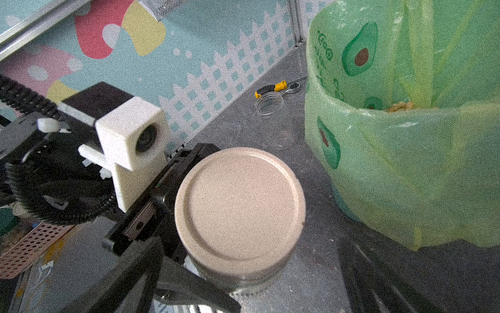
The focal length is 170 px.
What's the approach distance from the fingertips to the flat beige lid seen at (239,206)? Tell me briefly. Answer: Roughly 2.2 centimeters ahead of the tips.
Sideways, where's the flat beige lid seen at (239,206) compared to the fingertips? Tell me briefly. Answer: Something like 0.5 centimeters to the left.
